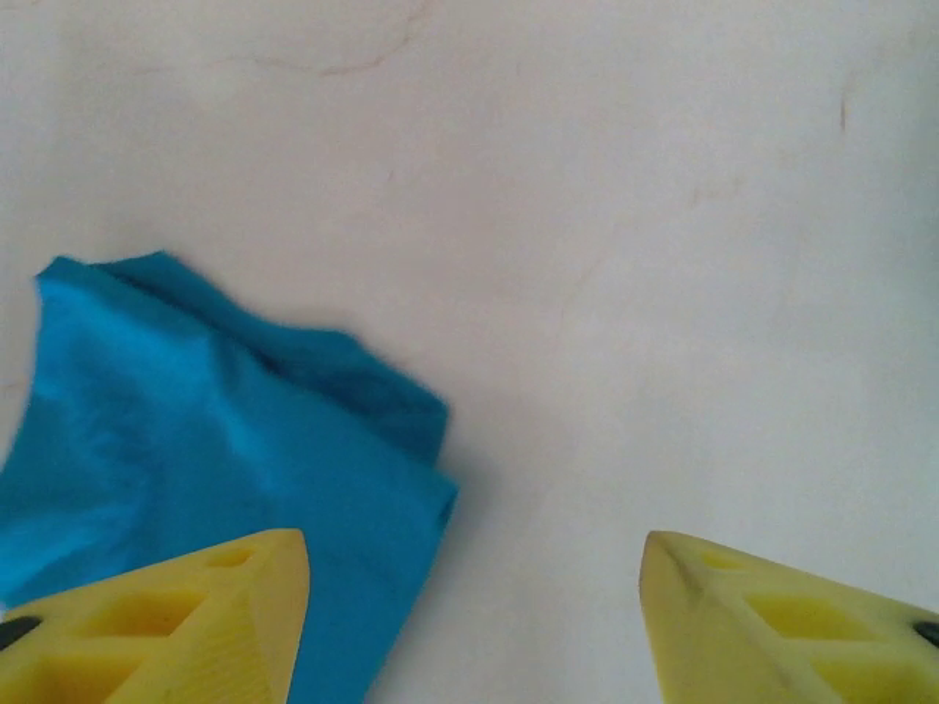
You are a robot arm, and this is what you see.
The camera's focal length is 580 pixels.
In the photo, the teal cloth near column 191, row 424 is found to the left of the gripper.
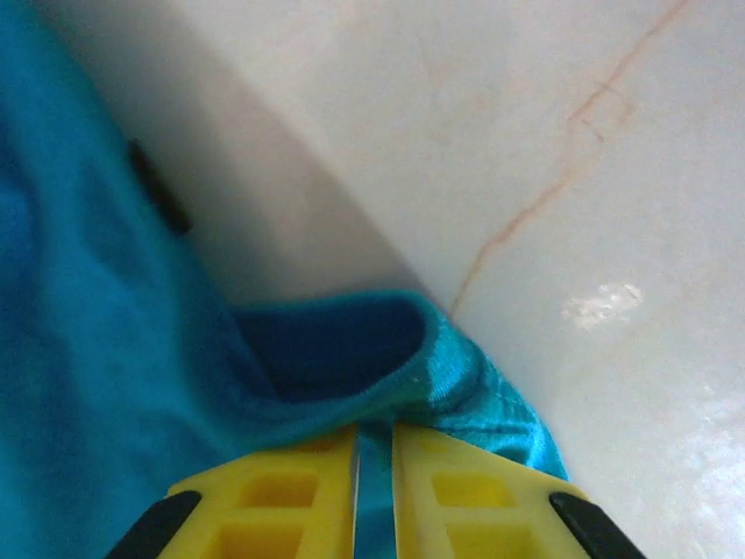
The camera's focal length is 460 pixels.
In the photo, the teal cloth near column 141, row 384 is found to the left of the gripper.
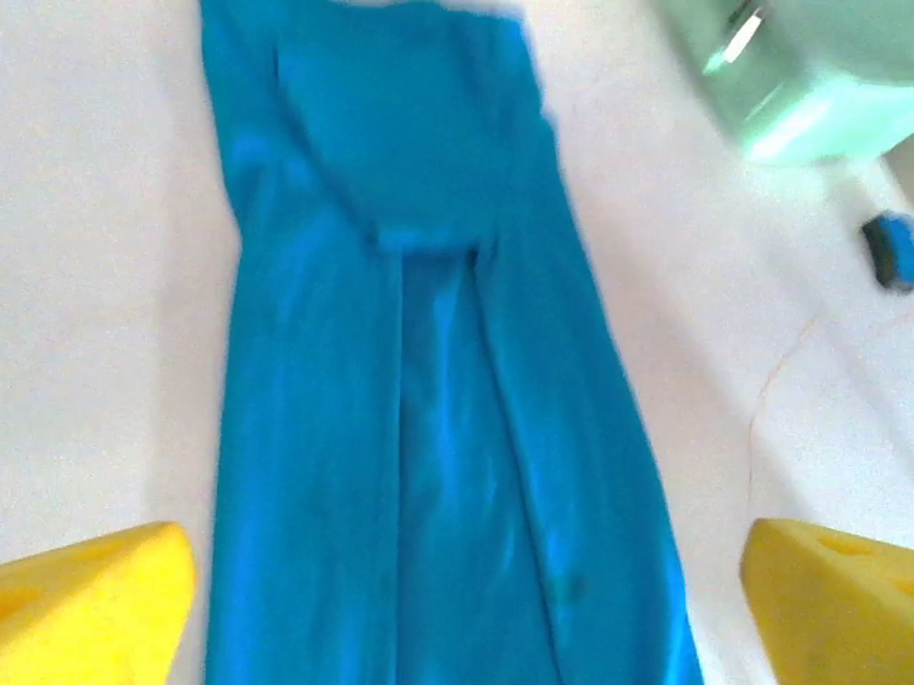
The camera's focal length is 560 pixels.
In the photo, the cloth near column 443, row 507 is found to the left of the gripper.
